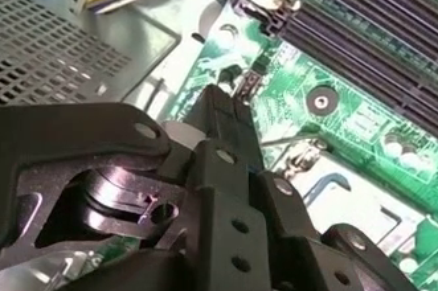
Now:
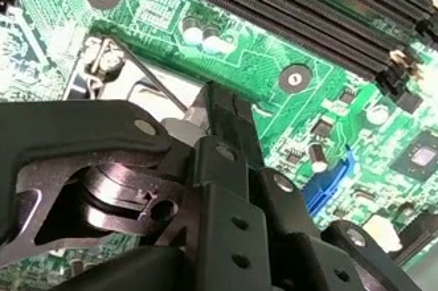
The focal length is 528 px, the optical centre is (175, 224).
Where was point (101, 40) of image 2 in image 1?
[309, 139]
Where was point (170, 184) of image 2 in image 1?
moved
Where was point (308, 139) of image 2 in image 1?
out of view
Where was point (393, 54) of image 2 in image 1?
out of view
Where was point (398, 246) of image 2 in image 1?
out of view
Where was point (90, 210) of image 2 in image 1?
moved
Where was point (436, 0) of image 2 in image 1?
out of view
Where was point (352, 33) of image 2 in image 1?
out of view
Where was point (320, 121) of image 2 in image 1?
out of view
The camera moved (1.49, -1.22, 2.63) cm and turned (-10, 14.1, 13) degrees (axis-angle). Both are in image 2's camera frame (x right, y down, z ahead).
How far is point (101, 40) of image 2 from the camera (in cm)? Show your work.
Same point in image 1: (309, 139)
Lens distortion: small
With the camera's turn undone = (309, 139) rotated by (10, -14.1, -13) degrees = (147, 30)
Parallax in x = 147 - 101 = 46 px
Pixels from centre = 147 - 175 = -28 px
Depth = (focal length * move right - pixels from centre * move ahead) / parallax = (528 * 1.49 - (-28) * 2.63) / 46 = (786.72 - (-73.64)) / 46 = 860.36 / 46 = 18.7 cm
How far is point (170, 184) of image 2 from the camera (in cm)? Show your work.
Same point in image 1: it moved, so can't triangulate
Depth ≈ 12.5 cm
